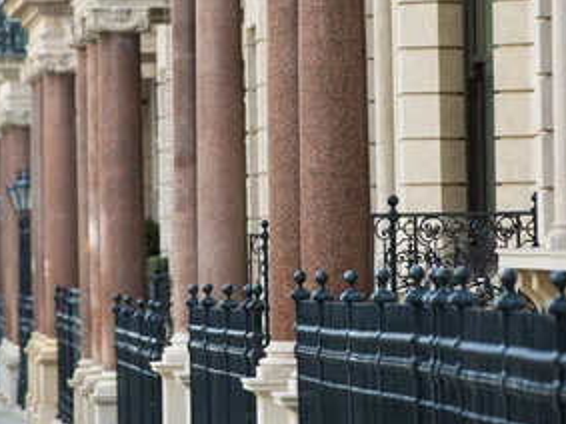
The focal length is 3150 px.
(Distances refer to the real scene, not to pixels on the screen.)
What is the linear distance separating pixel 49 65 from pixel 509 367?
29.0 meters

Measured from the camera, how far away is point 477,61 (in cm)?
2358

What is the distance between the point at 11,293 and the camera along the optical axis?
168 feet

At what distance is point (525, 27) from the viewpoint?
22.4m

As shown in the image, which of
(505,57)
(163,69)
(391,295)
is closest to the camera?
(391,295)

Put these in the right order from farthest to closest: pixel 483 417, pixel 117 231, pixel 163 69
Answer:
pixel 163 69 → pixel 117 231 → pixel 483 417

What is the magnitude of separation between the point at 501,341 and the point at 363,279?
5.81 m

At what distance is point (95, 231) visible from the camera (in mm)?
33876

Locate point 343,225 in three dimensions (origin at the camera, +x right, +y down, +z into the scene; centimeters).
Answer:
(35, 8, 1844)

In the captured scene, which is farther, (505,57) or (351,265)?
(505,57)

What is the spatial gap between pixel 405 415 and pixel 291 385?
4114 mm

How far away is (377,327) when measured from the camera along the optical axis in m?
15.8

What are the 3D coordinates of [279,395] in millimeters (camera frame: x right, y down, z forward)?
(-24, 1115, 19242)

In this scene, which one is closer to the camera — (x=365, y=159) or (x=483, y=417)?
(x=483, y=417)

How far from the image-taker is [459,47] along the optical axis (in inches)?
934

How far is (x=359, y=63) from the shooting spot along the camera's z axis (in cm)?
1860

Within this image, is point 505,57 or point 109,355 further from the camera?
point 109,355

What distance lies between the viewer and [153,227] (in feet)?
140

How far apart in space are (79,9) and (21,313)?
14983 mm

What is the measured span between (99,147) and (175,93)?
419cm

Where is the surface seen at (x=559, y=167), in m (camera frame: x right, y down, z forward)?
(1.56, -0.26, 17.88)

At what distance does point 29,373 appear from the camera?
4425cm

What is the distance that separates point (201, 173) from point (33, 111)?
2094 cm
